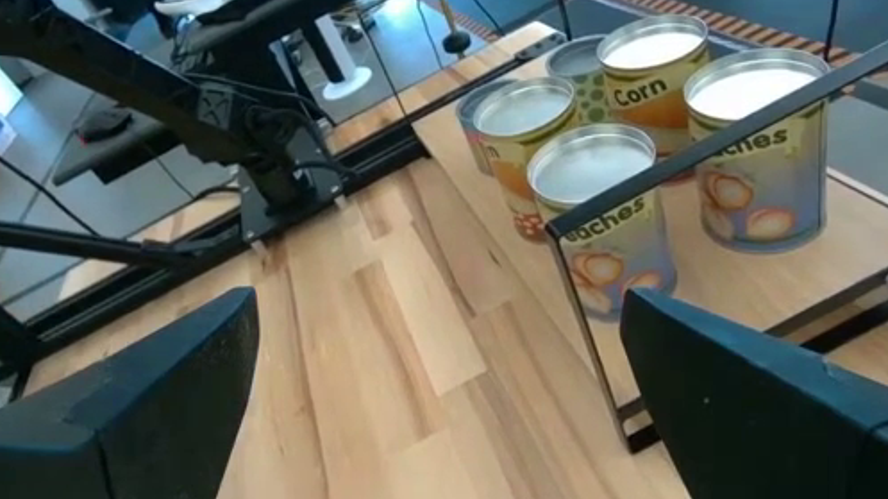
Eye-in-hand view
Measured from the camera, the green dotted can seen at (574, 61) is forty-nine centimetres away.
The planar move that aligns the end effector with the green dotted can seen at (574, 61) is fourteen centimetres to the right and zero centimetres up.
